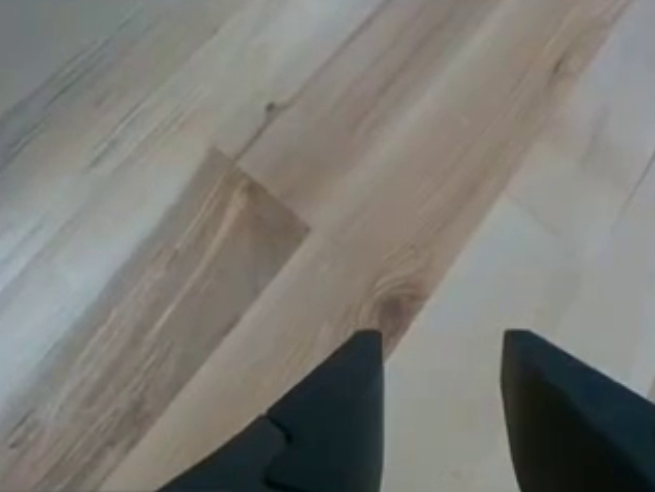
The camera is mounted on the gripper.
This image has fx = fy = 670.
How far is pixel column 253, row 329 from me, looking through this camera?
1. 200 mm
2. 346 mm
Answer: 1
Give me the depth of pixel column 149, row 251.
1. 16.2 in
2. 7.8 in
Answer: 2
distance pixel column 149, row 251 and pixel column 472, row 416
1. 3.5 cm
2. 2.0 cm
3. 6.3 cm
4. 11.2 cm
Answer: 4
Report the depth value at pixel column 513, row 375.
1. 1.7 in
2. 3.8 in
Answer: 2
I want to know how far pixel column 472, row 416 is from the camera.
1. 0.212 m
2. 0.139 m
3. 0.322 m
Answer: 1
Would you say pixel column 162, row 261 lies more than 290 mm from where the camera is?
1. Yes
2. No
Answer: 2
